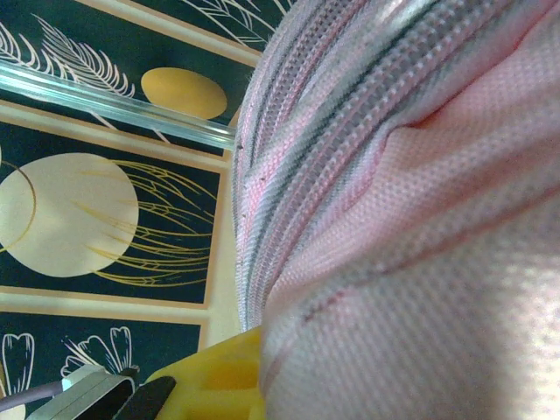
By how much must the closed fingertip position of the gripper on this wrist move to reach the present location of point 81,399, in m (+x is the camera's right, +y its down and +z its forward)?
(-0.092, 0.050, 0.062)

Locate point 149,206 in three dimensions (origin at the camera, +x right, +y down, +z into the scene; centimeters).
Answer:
(-28.3, -1.6, 74.8)

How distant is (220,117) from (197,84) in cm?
11.6

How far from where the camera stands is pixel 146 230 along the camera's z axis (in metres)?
0.733

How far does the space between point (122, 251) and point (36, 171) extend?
0.225 metres

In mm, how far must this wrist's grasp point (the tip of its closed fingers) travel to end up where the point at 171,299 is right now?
680

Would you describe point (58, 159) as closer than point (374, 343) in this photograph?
No

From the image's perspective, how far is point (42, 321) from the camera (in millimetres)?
614

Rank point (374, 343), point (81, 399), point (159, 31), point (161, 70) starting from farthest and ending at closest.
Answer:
point (161, 70) > point (159, 31) > point (81, 399) > point (374, 343)

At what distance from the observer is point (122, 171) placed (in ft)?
2.437

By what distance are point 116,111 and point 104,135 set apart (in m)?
0.059

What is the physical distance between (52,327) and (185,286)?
0.807 feet

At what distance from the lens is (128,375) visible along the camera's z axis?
0.595 ft

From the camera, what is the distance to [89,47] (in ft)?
2.030

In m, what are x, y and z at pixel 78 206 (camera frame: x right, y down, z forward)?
(-0.404, -0.013, 0.688)

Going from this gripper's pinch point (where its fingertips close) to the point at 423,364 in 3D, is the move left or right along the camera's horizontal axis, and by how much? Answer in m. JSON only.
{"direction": "right", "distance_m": 0.019}

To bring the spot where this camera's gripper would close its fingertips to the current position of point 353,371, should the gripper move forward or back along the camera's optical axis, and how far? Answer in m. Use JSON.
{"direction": "back", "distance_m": 0.037}

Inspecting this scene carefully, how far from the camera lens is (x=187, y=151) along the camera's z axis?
81.8cm

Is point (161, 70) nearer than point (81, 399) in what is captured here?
No

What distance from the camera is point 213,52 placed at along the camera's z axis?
2.026 feet

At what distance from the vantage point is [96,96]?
73.3 cm

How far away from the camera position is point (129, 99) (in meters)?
0.751

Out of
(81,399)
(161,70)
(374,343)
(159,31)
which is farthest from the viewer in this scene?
(161,70)

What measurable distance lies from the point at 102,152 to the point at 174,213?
19.6cm

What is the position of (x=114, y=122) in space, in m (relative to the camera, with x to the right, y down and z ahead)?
(-0.366, -0.202, 0.759)

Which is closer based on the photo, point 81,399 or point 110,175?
point 81,399

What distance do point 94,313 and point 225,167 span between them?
16.65 inches
